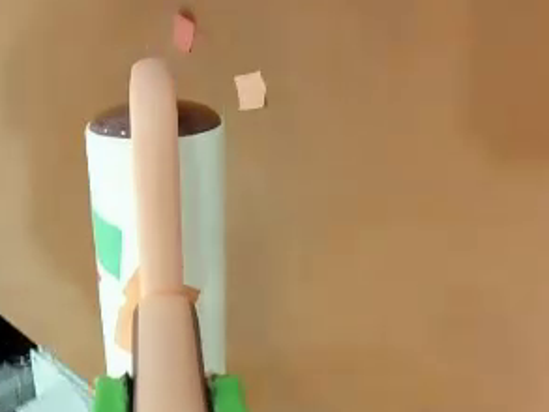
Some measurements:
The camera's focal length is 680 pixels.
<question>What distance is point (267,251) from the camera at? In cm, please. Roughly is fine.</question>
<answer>That's 45 cm.</answer>
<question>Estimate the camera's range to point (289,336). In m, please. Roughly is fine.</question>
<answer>Approximately 0.45 m.</answer>
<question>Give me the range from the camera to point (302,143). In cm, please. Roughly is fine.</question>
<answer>Maybe 41 cm.</answer>
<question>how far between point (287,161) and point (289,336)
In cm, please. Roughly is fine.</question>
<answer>Straight line: 12 cm.</answer>
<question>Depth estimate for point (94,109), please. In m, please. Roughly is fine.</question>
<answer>Roughly 0.57 m.</answer>
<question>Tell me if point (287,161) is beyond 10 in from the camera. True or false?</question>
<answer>True</answer>
